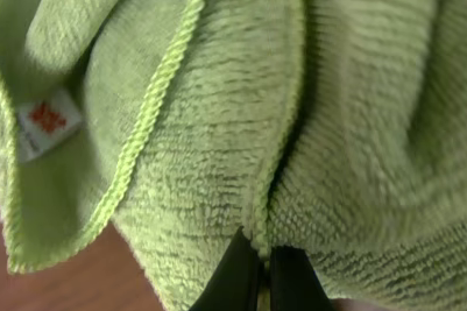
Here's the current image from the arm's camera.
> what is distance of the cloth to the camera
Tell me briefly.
It's 9.1cm away.
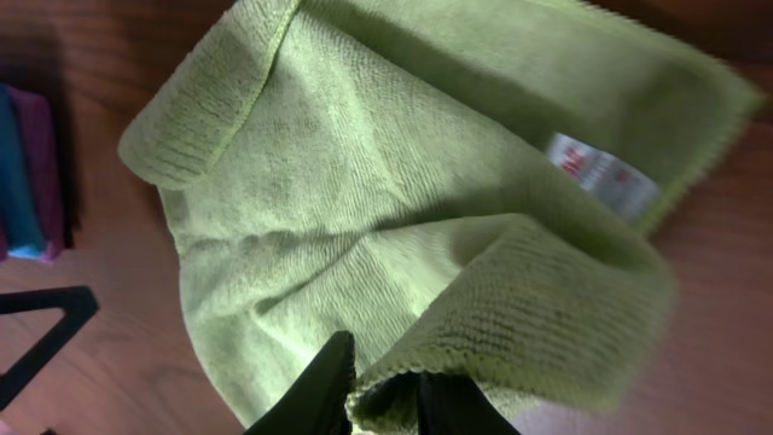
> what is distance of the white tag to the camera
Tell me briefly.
It's 12.6cm away.
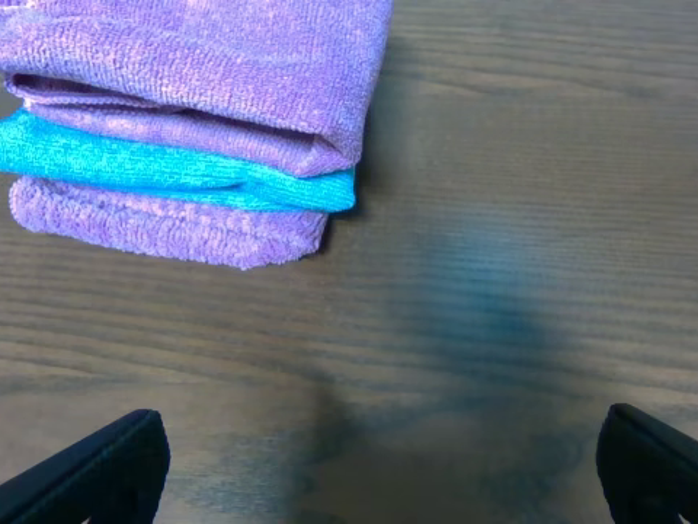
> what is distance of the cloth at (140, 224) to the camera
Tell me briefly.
It's 21.6cm away.
